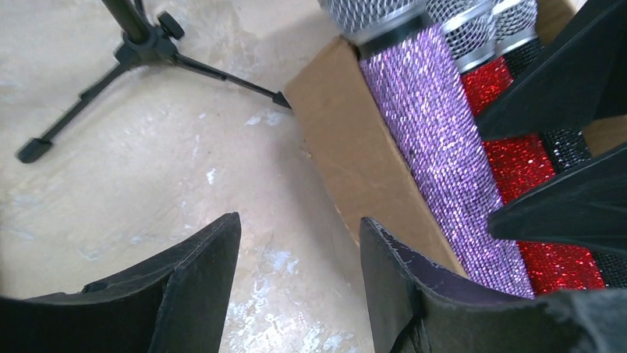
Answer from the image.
[request] Is the box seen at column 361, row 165 within 1.5 cm of the gripper's line of approach? Reply YES or NO.
[reply] NO.
[request] Is the purple microphone seen at column 374, row 7 within 5 cm of the gripper's line of approach? Reply YES or NO.
[reply] NO.
[request] How far should the hand move laterally to line up with the tripod?
[reply] Left 11.3 cm.
[request] Find the distance between the box and the camera.
[reply] Around 18.0 cm.
[request] In the direction the gripper is pointing, how far off is the tripod?
[reply] Around 14.1 cm.
